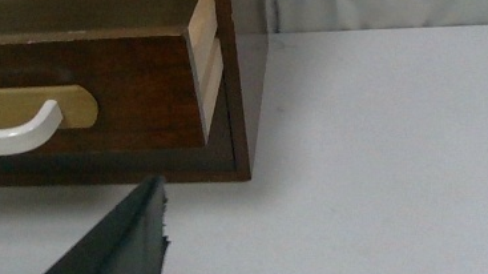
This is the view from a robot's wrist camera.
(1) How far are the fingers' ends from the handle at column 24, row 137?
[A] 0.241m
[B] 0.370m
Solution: A
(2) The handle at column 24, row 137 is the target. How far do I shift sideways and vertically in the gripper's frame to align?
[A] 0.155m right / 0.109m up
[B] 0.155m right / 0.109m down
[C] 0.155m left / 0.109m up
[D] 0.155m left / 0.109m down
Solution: D
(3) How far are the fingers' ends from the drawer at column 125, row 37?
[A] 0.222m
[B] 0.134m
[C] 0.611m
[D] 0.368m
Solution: A
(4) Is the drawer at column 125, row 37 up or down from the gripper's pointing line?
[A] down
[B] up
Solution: A
